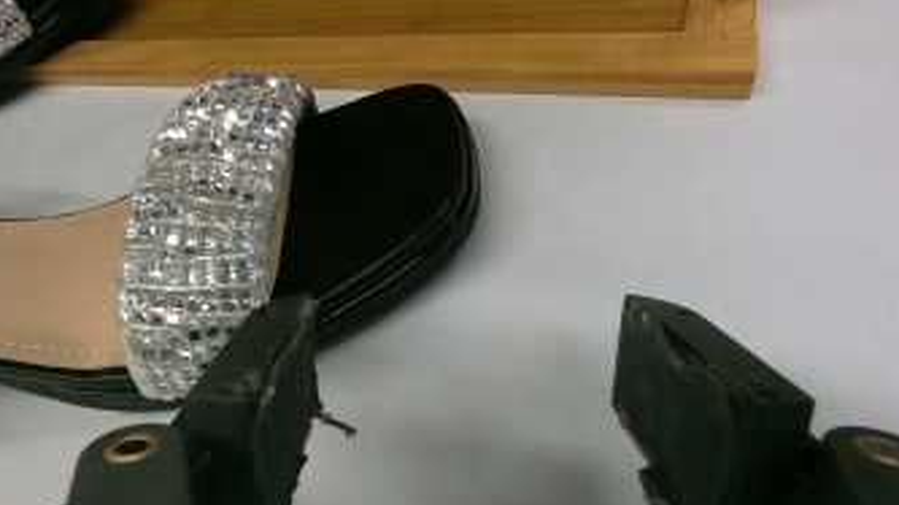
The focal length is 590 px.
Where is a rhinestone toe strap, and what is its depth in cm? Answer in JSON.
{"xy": [211, 187], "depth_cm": 12.6}
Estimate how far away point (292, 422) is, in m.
0.082
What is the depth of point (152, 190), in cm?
12.5
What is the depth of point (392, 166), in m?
0.159
